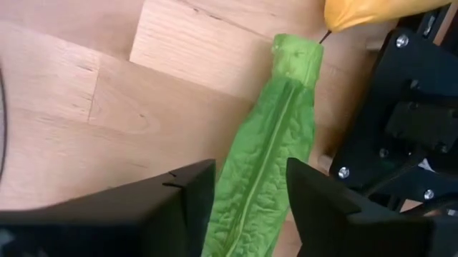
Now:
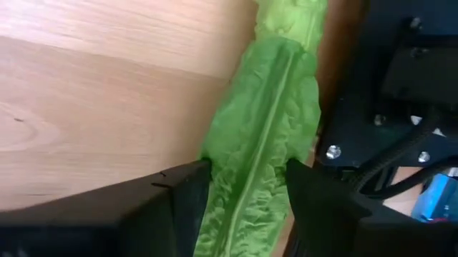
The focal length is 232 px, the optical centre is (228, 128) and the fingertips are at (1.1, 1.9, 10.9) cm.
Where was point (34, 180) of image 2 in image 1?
[139, 154]
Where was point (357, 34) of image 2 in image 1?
[368, 86]
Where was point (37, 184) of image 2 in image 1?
[140, 158]
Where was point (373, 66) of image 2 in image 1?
[378, 110]
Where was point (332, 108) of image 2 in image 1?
[345, 138]
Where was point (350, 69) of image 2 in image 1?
[360, 110]
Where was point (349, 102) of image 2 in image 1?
[358, 135]
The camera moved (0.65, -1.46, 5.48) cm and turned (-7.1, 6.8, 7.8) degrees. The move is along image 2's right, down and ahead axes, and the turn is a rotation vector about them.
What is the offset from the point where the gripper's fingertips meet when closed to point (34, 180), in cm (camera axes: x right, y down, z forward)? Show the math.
In image 1: (139, 154)
Lens distortion: small
Without the rotation = (139, 154) rotated by (7.1, -6.8, -7.8) degrees = (110, 140)
Parallax in x = 110 - 34 = 76 px
Pixels from centre = 110 - 228 = -118 px
Depth = (focal length * move right - pixels from centre * move ahead) / parallax = (232 * 0.65 - (-118) * 5.48) / 76 = (150.8 - (-646.64)) / 76 = 797.44 / 76 = 10.5 cm
Right of the camera = (x - centre x) * depth / focal length = (34 - 228) * 10.5 / 232 = -8.8 cm
Down from the camera = (y - centre y) * depth / focal length = (180 - 128) * 10.5 / 232 = 2.4 cm
Offset = (right, down, depth) - fingertips = (-8.8, 2.4, 10.5) - (1.1, 1.9, 10.9) = (-9.9, 0.5, -0.4) cm
If I closed now, would that point be between the fingertips? no
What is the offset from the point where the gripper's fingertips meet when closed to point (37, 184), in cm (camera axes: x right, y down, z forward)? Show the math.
In image 1: (140, 158)
Lens distortion: small
Without the rotation = (140, 158) rotated by (7.1, -6.8, -7.8) degrees = (111, 144)
Parallax in x = 111 - 37 = 74 px
Pixels from centre = 111 - 228 = -117 px
Depth = (focal length * move right - pixels from centre * move ahead) / parallax = (232 * 0.65 - (-117) * 5.48) / 74 = (150.8 - (-641.16)) / 74 = 791.96 / 74 = 10.7 cm
Right of the camera = (x - centre x) * depth / focal length = (37 - 228) * 10.7 / 232 = -8.8 cm
Down from the camera = (y - centre y) * depth / focal length = (184 - 128) * 10.7 / 232 = 2.6 cm
Offset = (right, down, depth) - fingertips = (-8.8, 2.6, 10.7) - (1.1, 1.9, 10.9) = (-9.9, 0.7, -0.2) cm
If I closed now, would that point be between the fingertips? no
